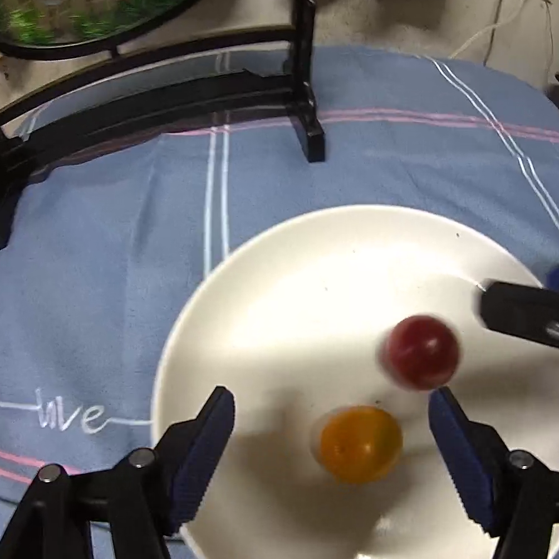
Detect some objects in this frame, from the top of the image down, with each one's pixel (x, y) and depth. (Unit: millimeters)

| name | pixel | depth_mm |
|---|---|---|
| dark red fruit | [421, 352] | 166 |
| orange fruit | [358, 445] | 146 |

